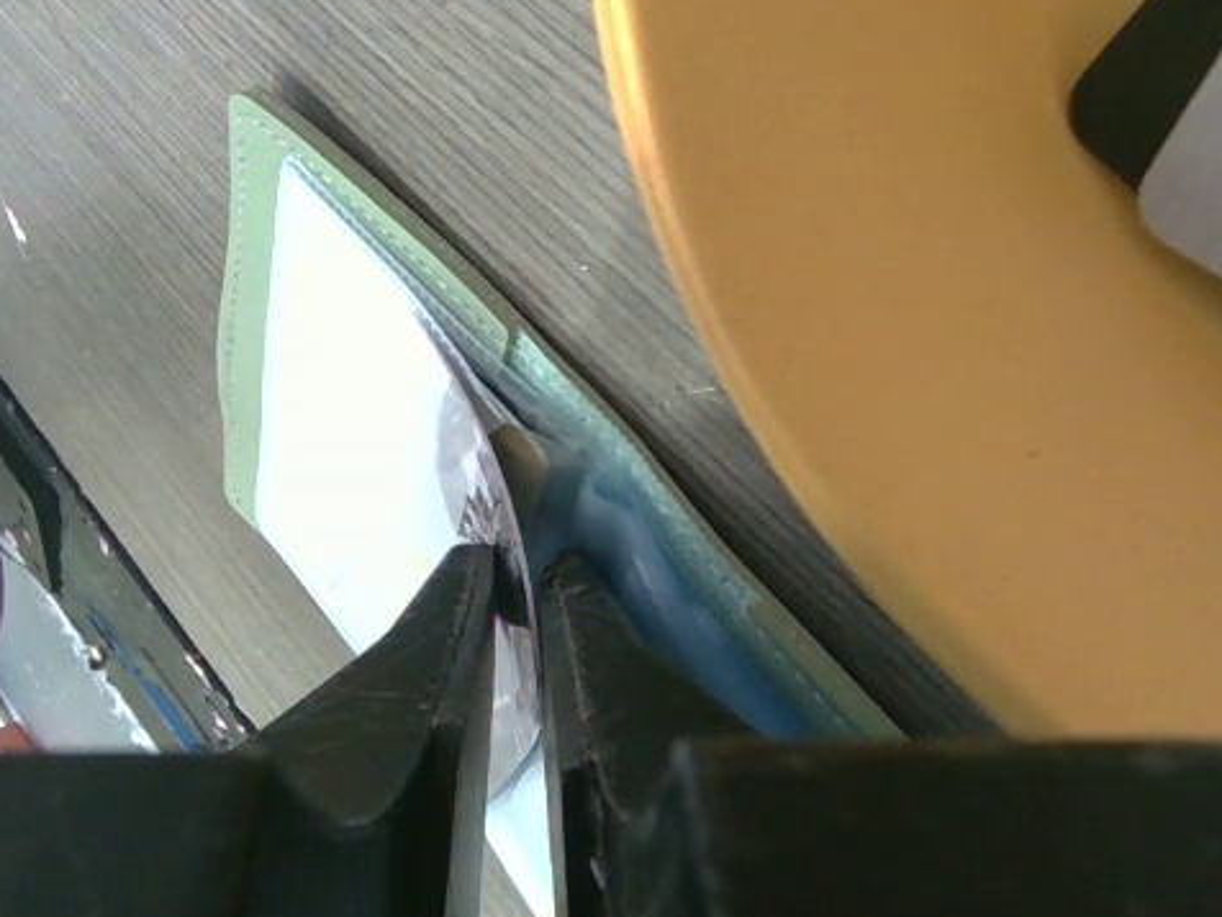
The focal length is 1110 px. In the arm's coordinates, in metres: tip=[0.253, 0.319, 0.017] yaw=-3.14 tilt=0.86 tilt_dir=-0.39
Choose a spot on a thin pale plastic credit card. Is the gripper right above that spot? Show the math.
Thin pale plastic credit card: pixel (481, 479)
Spot straight below the gripper: (528, 561)
Gap right in the picture ≈ -0.006 m
Gap up in the picture ≈ 0.012 m
Picture right, in the arm's axes = (cos(yaw), sin(yaw)) = (cos(-3.14), sin(-3.14)) = (-1.000, -0.002)
Picture up, in the arm's axes = (-sin(yaw), cos(yaw)) = (0.002, -1.000)
Move = gap right × picture right + gap up × picture up = -0.006 × (-1.000, -0.002) + 0.012 × (0.002, -1.000) = (0.006, -0.012) m
Target = tip + move = (0.253, 0.319) + (0.006, -0.012) = (0.259, 0.307) m
Length of the move = √(0.006² + (-0.012)²) = 0.013 m
Lined up (within 0.02 m)? 0.013 < 0.02, so yes
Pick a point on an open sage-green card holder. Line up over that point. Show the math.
Open sage-green card holder: pixel (250, 294)
Spot straight below the gripper: (528, 561)
Gap right in the picture ≈ -0.067 m
Gap up in the picture ≈ 0.016 m
Picture right, in the arm's axes = (cos(yaw), sin(yaw)) = (cos(-3.14), sin(-3.14)) = (-1.000, -0.002)
Picture up, in the arm's axes = (-sin(yaw), cos(yaw)) = (0.002, -1.000)
Move = gap right × picture right + gap up × picture up = -0.067 × (-1.000, -0.002) + 0.016 × (0.002, -1.000) = (0.067, -0.016) m
Target = tip + move = (0.253, 0.319) + (0.067, -0.016) = (0.320, 0.303) m
Length of the move = √(0.067² + (-0.016)²) = 0.069 m
Lined up before the move (within 0.02 m)? 0.069 ≥ 0.02, so no
